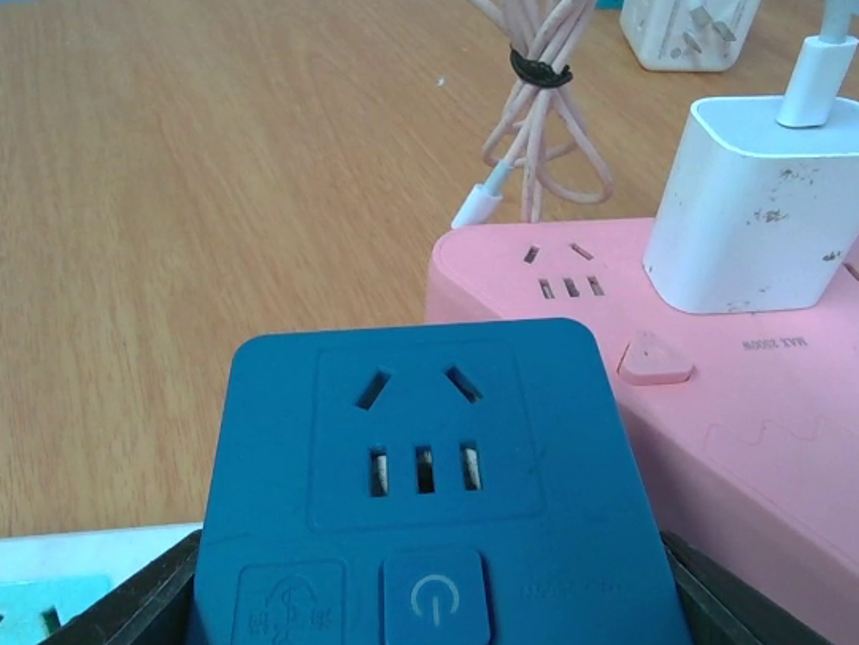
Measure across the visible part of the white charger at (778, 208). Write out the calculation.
True size ≈ 4.1 cm
Edge pixels: (671, 175), (855, 233)
Size in pixels = sqrt((855 - 671)^2 + (233 - 175)^2) = 193 px
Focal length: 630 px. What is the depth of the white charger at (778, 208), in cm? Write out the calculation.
Depth = focal length * true size / size in pixels = 630 * 4.1 / 193 = 13.4 cm
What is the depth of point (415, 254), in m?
0.249
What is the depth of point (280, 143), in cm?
29.8
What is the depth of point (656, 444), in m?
0.127
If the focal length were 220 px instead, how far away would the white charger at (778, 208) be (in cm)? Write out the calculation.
Depth = focal length * true size / size in pixels = 220 * 4.1 / 193 = 4.7 cm
